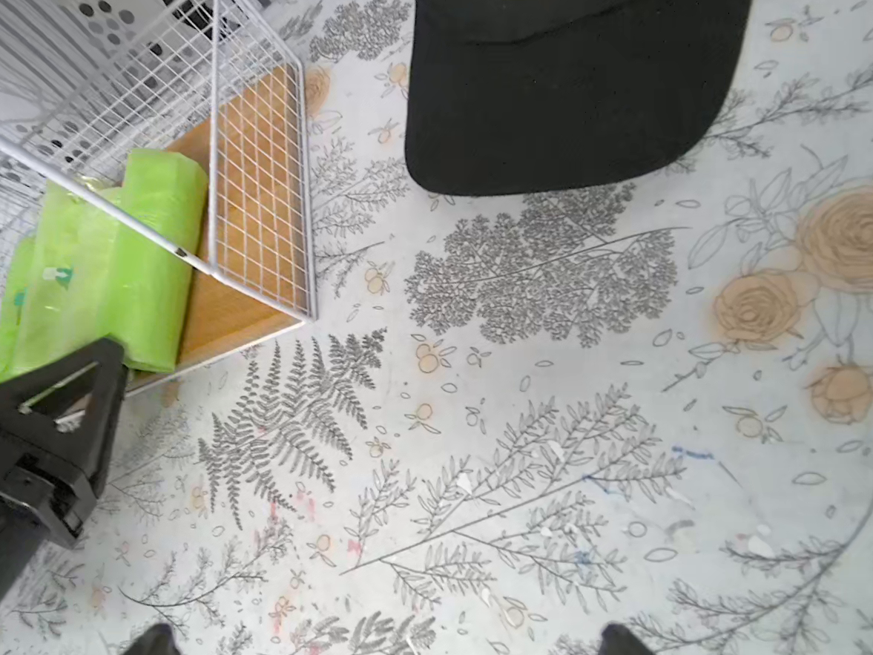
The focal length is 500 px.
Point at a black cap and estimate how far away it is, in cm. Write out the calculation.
Pixel: (568, 78)
Edges: (412, 58), (737, 58)
Size in the image = 737 − 412 = 325 px
Actual size ≈ 16.4 cm
Depth = focal length × actual size ÷ size in the image = 500 × 16.4 ÷ 325 = 25.2 cm
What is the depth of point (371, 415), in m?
0.277
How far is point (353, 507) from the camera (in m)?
0.271
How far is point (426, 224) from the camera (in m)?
0.286
